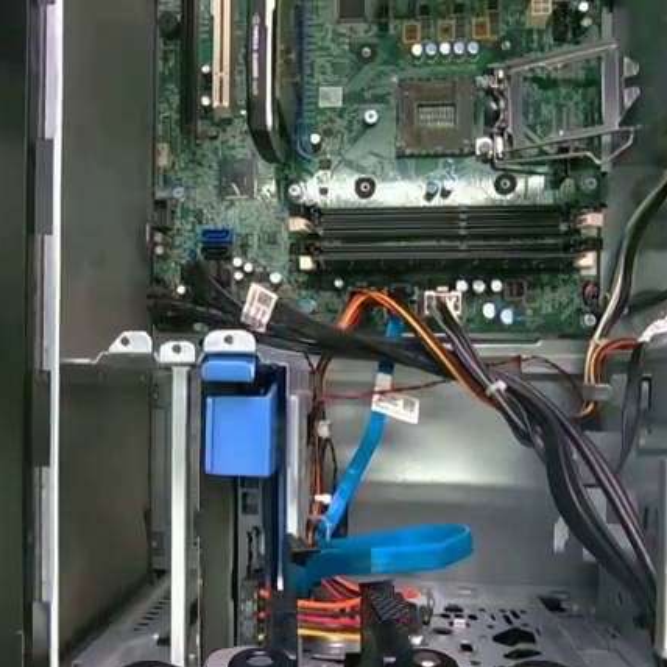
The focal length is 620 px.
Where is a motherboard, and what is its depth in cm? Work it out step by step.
Position in the image: (338, 155)
Edge pixels: (157, 157), (604, 169)
Apparent size = √((604 − 157)² + (169 − 157)²) = 447 px
Real size ≈ 24.6 cm
Distance = focal length × real size / apparent size = 620 × 24.6 / 447 = 34.1 cm
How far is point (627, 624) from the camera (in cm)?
29.9
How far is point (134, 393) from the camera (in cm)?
34.2
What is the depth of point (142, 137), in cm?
34.1
